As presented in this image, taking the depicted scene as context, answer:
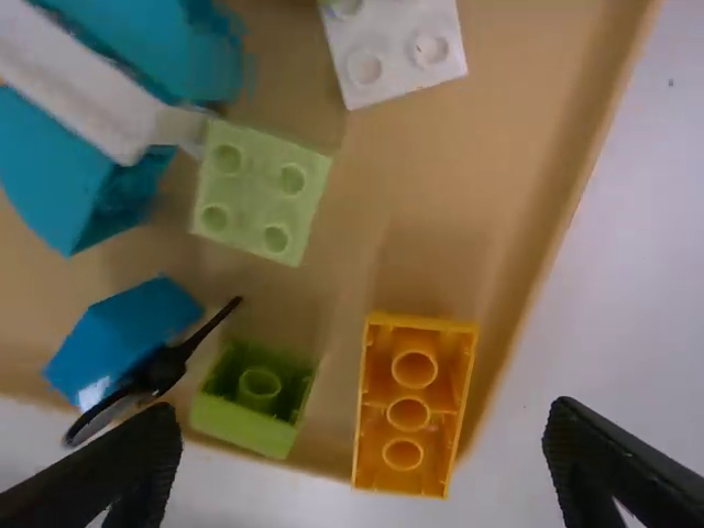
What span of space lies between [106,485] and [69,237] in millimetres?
66

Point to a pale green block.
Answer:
[261,193]

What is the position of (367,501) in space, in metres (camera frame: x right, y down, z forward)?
(0.003, 0.096, 0.177)

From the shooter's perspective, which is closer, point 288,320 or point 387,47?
point 387,47

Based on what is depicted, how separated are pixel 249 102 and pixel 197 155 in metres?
0.02

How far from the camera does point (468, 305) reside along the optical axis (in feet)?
0.45

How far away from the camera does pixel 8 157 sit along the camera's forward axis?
101 mm

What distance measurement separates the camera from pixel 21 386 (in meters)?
0.16

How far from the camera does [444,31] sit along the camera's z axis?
0.10m

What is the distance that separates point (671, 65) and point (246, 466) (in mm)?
198

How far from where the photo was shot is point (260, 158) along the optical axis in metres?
0.11

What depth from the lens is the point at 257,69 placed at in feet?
0.39

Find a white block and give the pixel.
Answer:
[395,50]

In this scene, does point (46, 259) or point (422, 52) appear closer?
point (422, 52)

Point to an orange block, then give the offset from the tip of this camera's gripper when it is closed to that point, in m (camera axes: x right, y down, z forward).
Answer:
(409, 410), offset (0.014, 0.009, 0.036)

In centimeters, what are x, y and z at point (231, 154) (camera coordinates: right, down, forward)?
(-3.3, -2.9, 10.8)

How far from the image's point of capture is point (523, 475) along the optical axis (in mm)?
164

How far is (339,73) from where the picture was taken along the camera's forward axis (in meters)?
0.11

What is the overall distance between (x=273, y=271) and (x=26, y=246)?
3.44 inches
